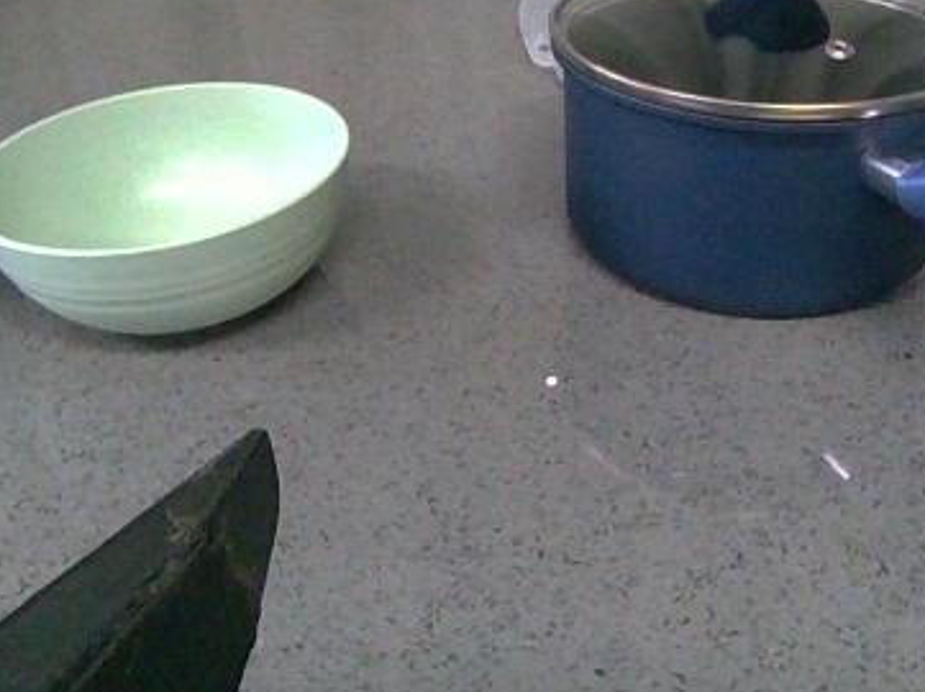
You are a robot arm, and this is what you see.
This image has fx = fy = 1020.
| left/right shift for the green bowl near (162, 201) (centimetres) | left by 19.4 |
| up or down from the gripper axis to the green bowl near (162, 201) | down |
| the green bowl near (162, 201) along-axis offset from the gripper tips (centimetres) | 30.6 |
